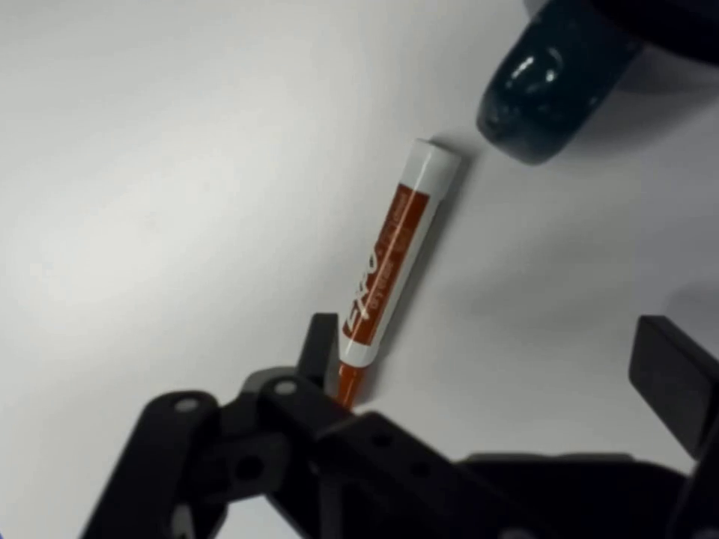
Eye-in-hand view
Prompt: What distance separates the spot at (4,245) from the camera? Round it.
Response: 27 centimetres.

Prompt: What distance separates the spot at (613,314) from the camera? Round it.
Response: 21 centimetres.

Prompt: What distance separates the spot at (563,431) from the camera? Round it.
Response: 22 centimetres.

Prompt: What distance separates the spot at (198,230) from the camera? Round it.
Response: 24 centimetres.

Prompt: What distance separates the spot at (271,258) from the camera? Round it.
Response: 24 centimetres.

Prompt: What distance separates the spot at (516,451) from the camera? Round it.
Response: 23 centimetres.

